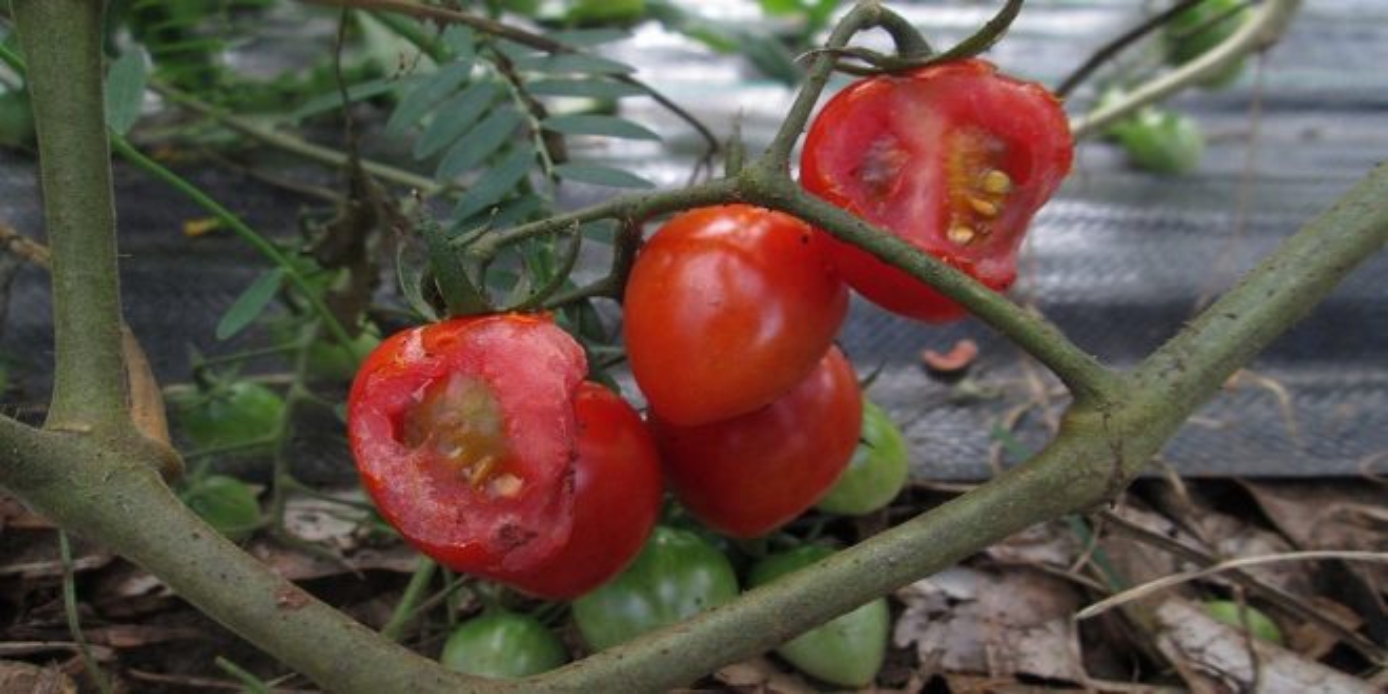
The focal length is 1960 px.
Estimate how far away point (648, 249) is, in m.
0.26
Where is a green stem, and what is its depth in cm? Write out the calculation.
Location: (943, 280)
Edges: (749, 171), (1111, 381)
Apparent size = sqrt((1111 - 749)^2 + (381 - 171)^2) = 419 px
True size ≈ 5.0 cm
Distance = focal length * true size / apparent size = 1960 * 5.0 / 419 = 23.4 cm
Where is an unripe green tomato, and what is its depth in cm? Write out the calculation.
Location: (657, 589)
Edges: (579, 629), (722, 556)
Apparent size = sqrt((722 - 579)^2 + (629 - 556)^2) = 161 px
True size ≈ 2.3 cm
Distance = focal length * true size / apparent size = 1960 * 2.3 / 161 = 28.0 cm
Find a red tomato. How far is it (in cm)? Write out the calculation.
Location: (939, 173)
Edges: (831, 242), (1063, 112)
Apparent size = sqrt((1063 - 831)^2 + (242 - 112)^2) = 266 px
True size ≈ 3.4 cm
Distance = focal length * true size / apparent size = 1960 * 3.4 / 266 = 25.1 cm
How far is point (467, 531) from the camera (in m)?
0.23
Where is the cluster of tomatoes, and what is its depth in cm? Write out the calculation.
Location: (701, 350)
Edges: (404, 533), (1060, 123)
Apparent size = sqrt((1060 - 404)^2 + (533 - 123)^2) = 774 px
True size ≈ 9.9 cm
Distance = focal length * true size / apparent size = 1960 * 9.9 / 774 = 25.1 cm
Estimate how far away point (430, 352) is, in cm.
23.3
